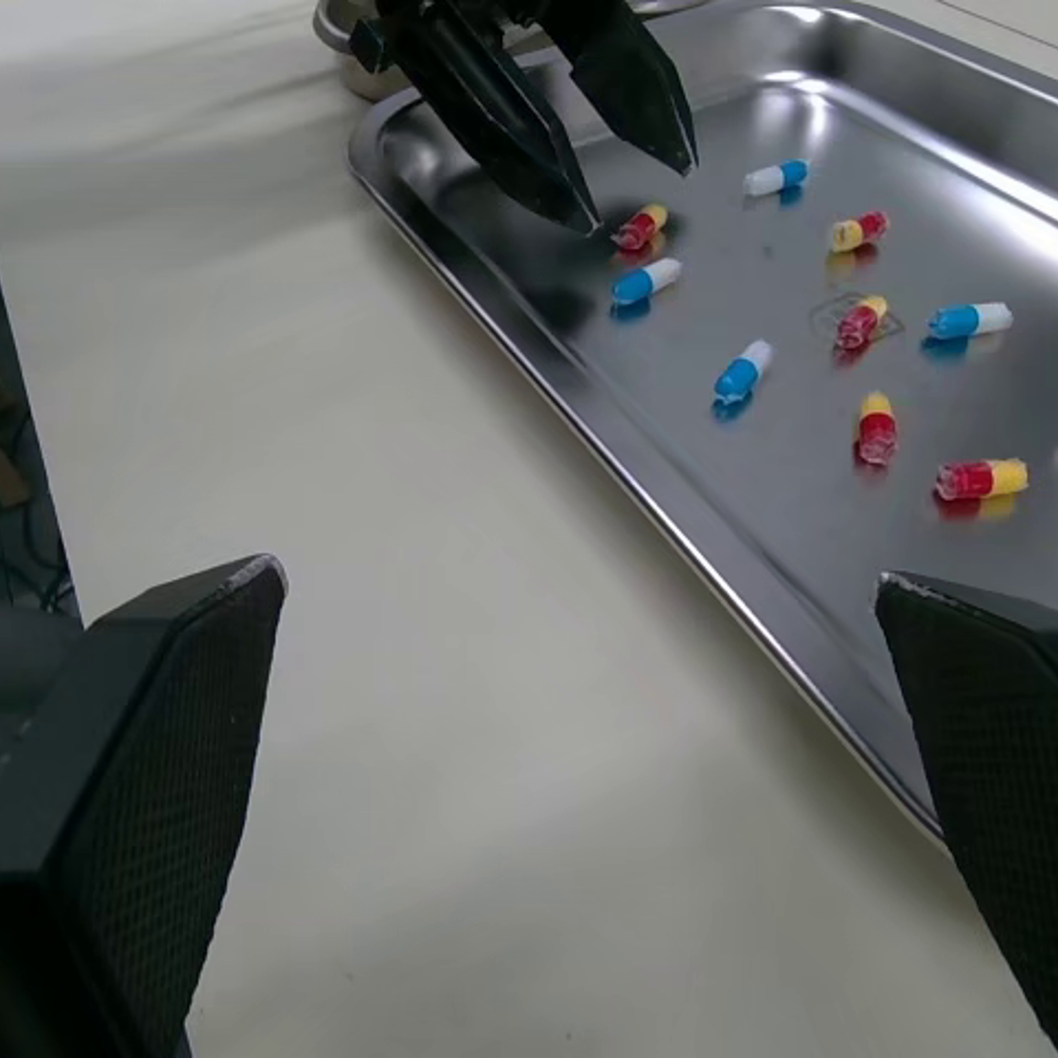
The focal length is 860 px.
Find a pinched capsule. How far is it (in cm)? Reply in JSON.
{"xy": [851, 232], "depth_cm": 25.0}
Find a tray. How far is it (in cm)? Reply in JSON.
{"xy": [1032, 197], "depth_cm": 26.4}
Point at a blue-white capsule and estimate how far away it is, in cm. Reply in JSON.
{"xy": [743, 373], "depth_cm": 21.3}
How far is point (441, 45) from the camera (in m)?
0.230
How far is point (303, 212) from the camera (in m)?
0.287
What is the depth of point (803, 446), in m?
0.205
